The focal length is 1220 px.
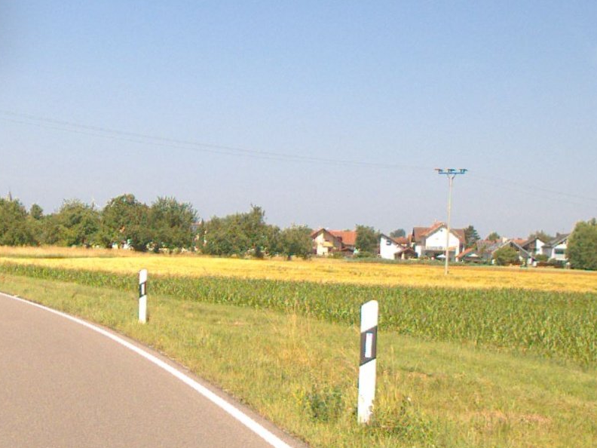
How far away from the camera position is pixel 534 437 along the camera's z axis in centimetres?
1194

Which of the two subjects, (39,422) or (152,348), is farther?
(152,348)

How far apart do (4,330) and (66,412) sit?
1039cm

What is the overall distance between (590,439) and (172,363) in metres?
5.71

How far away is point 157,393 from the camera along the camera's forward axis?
1232 cm

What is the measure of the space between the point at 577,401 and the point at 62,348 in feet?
24.2

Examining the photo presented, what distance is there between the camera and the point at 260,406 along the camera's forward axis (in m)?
11.5

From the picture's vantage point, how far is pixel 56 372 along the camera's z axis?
14251 millimetres

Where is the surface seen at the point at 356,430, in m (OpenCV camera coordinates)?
(0.43, 1.48, 9.26)

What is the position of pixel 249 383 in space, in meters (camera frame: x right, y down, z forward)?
(-0.52, 1.60, 12.79)

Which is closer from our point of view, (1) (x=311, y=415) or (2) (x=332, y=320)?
(1) (x=311, y=415)

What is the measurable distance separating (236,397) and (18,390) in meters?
2.35

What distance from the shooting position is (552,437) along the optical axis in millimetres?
12026

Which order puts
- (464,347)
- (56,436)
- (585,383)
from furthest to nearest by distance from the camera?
(464,347) > (585,383) > (56,436)

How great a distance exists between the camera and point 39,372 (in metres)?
14.3

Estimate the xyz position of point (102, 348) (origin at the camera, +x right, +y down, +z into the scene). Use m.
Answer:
(-2.86, 1.74, 17.69)

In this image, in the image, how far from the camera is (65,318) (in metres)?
24.4

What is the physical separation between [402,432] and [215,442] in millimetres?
1426

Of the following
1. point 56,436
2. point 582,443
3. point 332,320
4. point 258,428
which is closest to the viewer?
point 56,436

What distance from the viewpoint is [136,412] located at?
10913 millimetres

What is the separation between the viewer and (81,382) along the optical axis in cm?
1332

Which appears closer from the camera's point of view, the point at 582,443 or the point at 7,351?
the point at 582,443

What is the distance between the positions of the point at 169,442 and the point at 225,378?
463 cm
